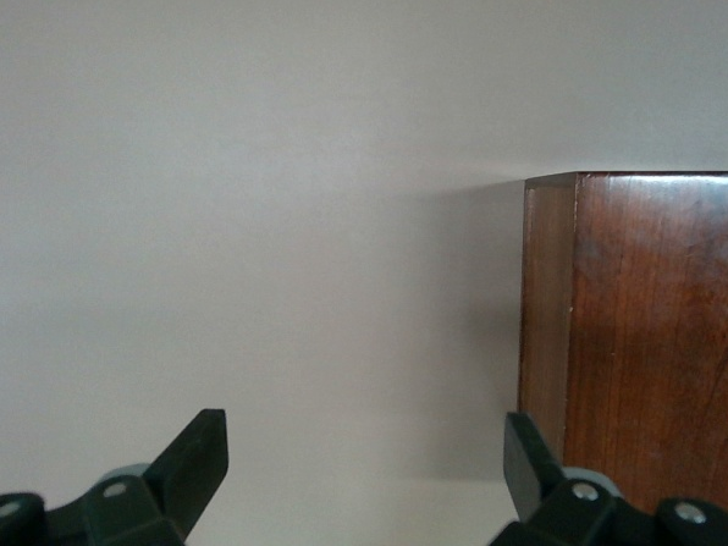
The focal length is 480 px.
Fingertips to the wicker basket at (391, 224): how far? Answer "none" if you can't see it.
none
find the forward offset of the box at (660, 327) from the fingertips along the approach axis
Answer "none" if you can't see it.
About 22.5 cm.
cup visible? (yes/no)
No.
